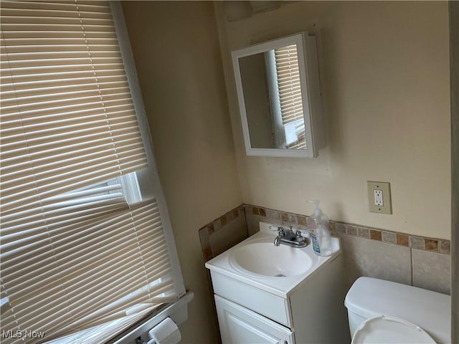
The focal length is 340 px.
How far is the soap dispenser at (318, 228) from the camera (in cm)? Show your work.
Opposite edges: (314, 200), (324, 256)
Physical size ≈ 26.0 cm
Size in the image = √((324 - 314)² + (256 - 200)²) = 57 px
Depth = focal length · physical size / size in the image = 340 · 26.0 / 57 = 155.1 cm
